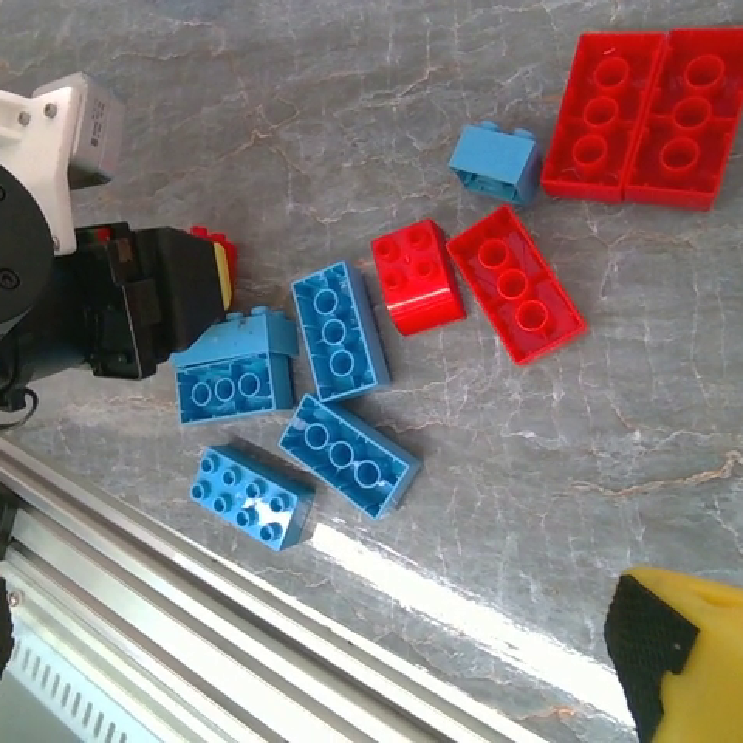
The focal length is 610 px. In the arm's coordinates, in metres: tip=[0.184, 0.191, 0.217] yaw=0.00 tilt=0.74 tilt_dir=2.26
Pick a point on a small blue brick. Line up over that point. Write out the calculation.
Small blue brick: at (345, 452)
Going straight down, the gripper lands at: (537, 482)
Error right in the picture ≈ -0.086 m
Error up in the picture ≈ 0.012 m
Picture right, in the arm's axes = (cos(yaw), sin(yaw)) = (cos(0.00), sin(0.00)) = (1.000, 0.000)
Picture up, in the arm's axes = (-sin(yaw), cos(yaw)) = (0.000, 1.000)
Move = error right × picture right + error up × picture up = -0.086 × (1.000, 0.000) + 0.012 × (0.000, 1.000) = (-0.086, 0.012) m
New position = tip + move = (0.184, 0.191) + (-0.086, 0.012) = (0.098, 0.203) m
Distance to move = √((-0.086)² + 0.012²) = 0.087 m
Lined up already (within 0.02 m)? 0.087 ≥ 0.02, so no
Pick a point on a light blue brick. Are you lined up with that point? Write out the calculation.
Light blue brick: at (253, 496)
Going straight down, the gripper lands at: (537, 482)
Error right in the picture ≈ -0.137 m
Error up in the picture ≈ -0.011 m
Picture right, in the arm's axes = (cos(yaw), sin(yaw)) = (cos(0.00), sin(0.00)) = (1.000, 0.000)
Picture up, in the arm's axes = (-sin(yaw), cos(yaw)) = (0.000, 1.000)
Move = error right × picture right + error up × picture up = -0.137 × (1.000, 0.000) + (-0.011) × (0.000, 1.000) = (-0.137, -0.011) m
New position = tip + move = (0.184, 0.191) + (-0.137, -0.011) = (0.047, 0.180) m
Distance to move = √((-0.137)² + (-0.011)²) = 0.137 m
Lined up (within 0.02 m)? 0.137 ≥ 0.02, so no
